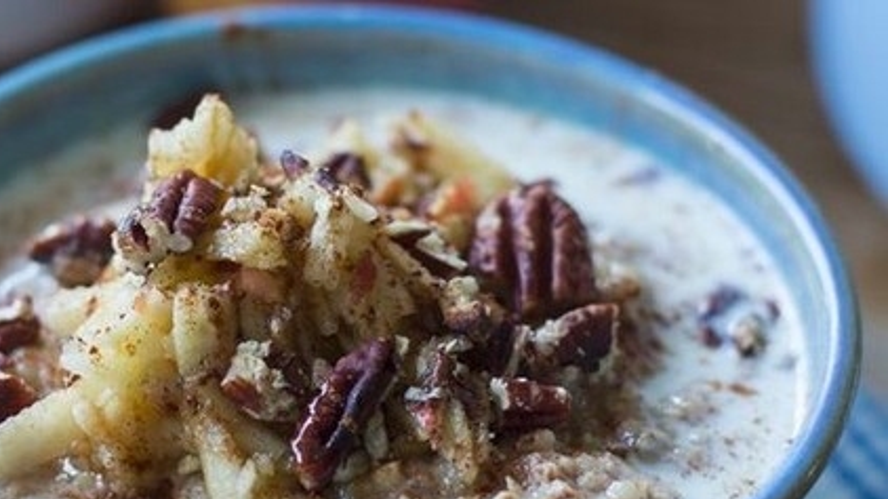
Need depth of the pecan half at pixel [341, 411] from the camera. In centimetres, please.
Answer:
The distance from the camera to the pecan half at pixel [341, 411] comes out to 37.9 centimeters.
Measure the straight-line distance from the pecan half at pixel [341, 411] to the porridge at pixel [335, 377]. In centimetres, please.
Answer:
Between the pecan half at pixel [341, 411] and the porridge at pixel [335, 377], the distance is 0.6 centimeters.
